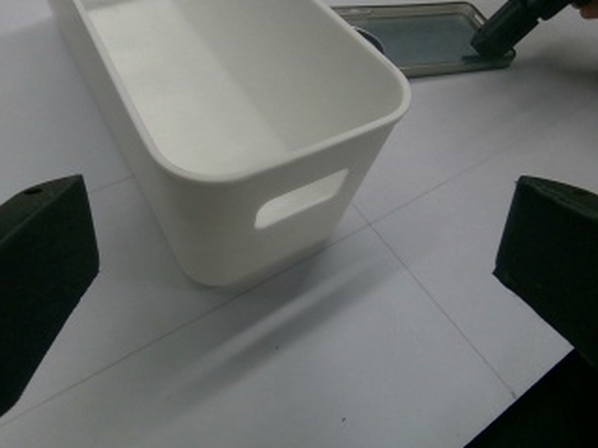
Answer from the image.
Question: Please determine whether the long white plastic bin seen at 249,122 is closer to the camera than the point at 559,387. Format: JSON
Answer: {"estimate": false}

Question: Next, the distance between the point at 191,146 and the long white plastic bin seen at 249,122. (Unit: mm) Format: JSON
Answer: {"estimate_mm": 41}

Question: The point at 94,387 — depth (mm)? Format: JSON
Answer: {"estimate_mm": 162}

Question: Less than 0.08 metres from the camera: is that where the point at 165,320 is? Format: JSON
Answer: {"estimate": false}

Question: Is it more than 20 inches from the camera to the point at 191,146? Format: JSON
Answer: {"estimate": false}

